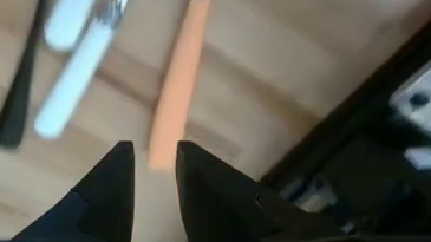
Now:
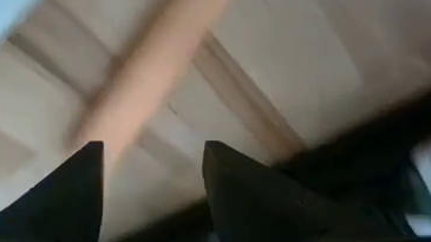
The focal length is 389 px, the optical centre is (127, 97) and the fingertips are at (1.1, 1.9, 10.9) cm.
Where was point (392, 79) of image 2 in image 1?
[359, 50]
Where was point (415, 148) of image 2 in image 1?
[392, 95]
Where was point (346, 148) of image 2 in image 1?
[350, 110]
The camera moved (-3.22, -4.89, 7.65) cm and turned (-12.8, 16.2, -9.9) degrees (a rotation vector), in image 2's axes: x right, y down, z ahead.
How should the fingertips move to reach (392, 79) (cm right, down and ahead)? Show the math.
Match in image 1: (359, 50)
Lens distortion: small
With the camera's turn undone = (359, 50) rotated by (12.8, -16.2, 9.9) degrees = (246, -2)
Disparity in x = 246 − 392 = -146 px
Pixels from centre = 246 − 127 = 119 px
Depth = (focal length × move right − pixels from centre × move ahead) ÷ disparity = (389 × (-3.22) − 119 × 7.65) ÷ (-146) = (-1252.58 − 910.35) ÷ (-146) = -2162.93 ÷ (-146) = 14.8 cm
Right of the camera = (x − centre x) × depth ÷ focal length = (392 − 127) × 14.8 ÷ 389 = 10.1 cm
Down from the camera = (y − centre y) × depth ÷ focal length = (79 − 97) × 14.8 ÷ 389 = -0.7 cm
Offset = (right, down, depth) − fingertips = (10.1, -0.7, 14.8) − (1.1, 1.9, 10.9) = (9.0, -2.6, 3.9) cm
Between the fingers? no
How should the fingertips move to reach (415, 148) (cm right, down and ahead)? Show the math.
Match in image 1: (392, 95)
Lens distortion: small
With the camera's turn undone = (392, 95) rotated by (12.8, -16.2, 9.9) degrees = (260, 45)
Disparity in x = 260 − 415 = -155 px
Pixels from centre = 260 − 127 = 133 px
Depth = (focal length × move right − pixels from centre × move ahead) ÷ disparity = (389 × (-3.22) − 133 × 7.65) ÷ (-155) = (-1252.58 − 1017.45) ÷ (-155) = -2270.03 ÷ (-155) = 14.6 cm
Right of the camera ≈ 11.0 cm
Down from the camera ≈ 1.9 cm
Offset = (right, down, depth) − fingertips = (11.0, 1.9, 14.6) − (1.1, 1.9, 10.9) = (9.9, 0.0, 3.7) cm
Between the fingers? no
